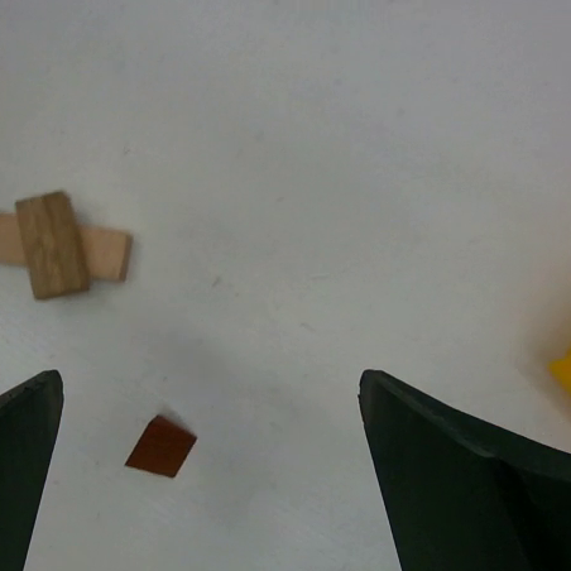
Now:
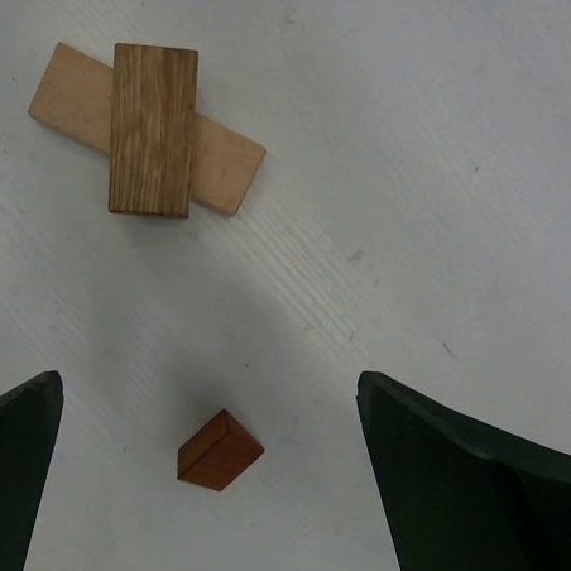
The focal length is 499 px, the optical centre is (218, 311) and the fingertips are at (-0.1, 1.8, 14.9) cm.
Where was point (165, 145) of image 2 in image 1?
[57, 250]
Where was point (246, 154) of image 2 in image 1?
[116, 241]
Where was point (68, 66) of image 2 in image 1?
out of view
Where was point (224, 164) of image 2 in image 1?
[103, 250]
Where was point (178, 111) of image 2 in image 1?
[60, 228]
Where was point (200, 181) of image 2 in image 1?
[90, 264]
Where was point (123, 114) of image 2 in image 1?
[28, 240]
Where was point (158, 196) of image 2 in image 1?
[61, 281]
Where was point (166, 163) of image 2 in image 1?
[60, 260]
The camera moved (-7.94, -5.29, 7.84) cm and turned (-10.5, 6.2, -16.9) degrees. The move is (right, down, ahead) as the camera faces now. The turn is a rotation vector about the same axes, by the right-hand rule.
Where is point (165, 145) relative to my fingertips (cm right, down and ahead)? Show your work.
Same point in image 1: (57, 250)
Lens distortion: small
With the camera's turn undone = (57, 250) rotated by (10.5, -6.2, 16.9) degrees = (27, 93)
Parallax in x = 27 - 165 = -138 px
Pixels from centre = 27 - 218 = -191 px
Depth = (focal length · move right - pixels from centre · move ahead) / parallax = (499 · (-7.94) - (-191) · 7.84) / (-138) = (-3962.06 - (-1497.44)) / (-138) = -2464.62 / (-138) = 17.9 cm
Right of the camera = (x - centre x) · depth / focal length = (165 - 218) · 17.9 / 499 = -1.9 cm
Down from the camera = (y - centre y) · depth / focal length = (145 - 311) · 17.9 / 499 = -6.0 cm
From the fingertips = (right, down, depth) - fingertips = (-1.9, -6.0, 17.9) - (-0.1, 1.8, 14.9) = (-1.8, -7.8, 3.0) cm
Would closing now pinch that exact spot? no
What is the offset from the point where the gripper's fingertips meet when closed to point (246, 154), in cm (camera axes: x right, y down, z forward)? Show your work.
Same point in image 1: (116, 241)
Lens distortion: small
With the camera's turn undone = (116, 241) rotated by (10.5, -6.2, 16.9) degrees = (93, 104)
Parallax in x = 93 - 246 = -153 px
Pixels from centre = 93 - 218 = -125 px
Depth = (focal length · move right - pixels from centre · move ahead) / parallax = (499 · (-7.94) - (-125) · 7.84) / (-153) = (-3962.06 - (-980)) / (-153) = -2982.06 / (-153) = 19.5 cm
Right of the camera = (x - centre x) · depth / focal length = (246 - 218) · 19.5 / 499 = 1.1 cm
Down from the camera = (y - centre y) · depth / focal length = (154 - 311) · 19.5 / 499 = -6.1 cm
From the fingertips = (right, down, depth) - fingertips = (1.1, -6.1, 19.5) - (-0.1, 1.8, 14.9) = (1.2, -7.9, 4.6) cm
Would closing now pinch that exact spot? no
